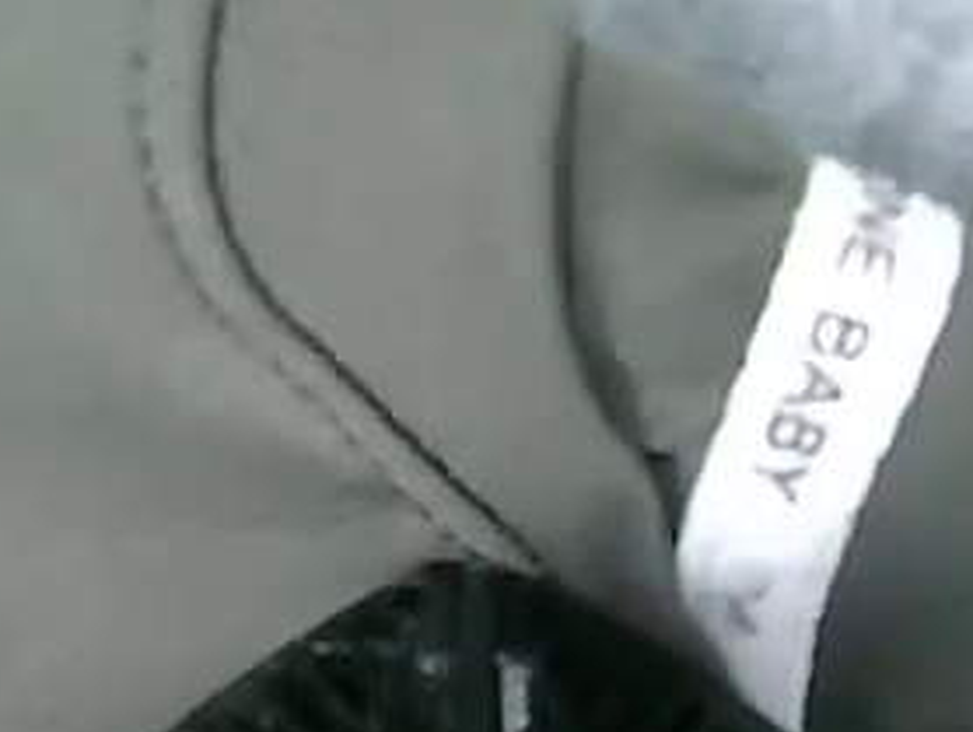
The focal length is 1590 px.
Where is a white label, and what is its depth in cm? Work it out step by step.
Position in the image: (813, 436)
Edge pixels: (725, 415), (876, 468)
Apparent size = sqrt((876 - 725)^2 + (468 - 415)^2) = 160 px
True size: about 1.2 cm
Depth = focal length * true size / apparent size = 1590 * 1.2 / 160 = 11.9 cm
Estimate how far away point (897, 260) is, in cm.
10.9
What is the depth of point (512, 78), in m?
0.104
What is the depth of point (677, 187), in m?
0.108
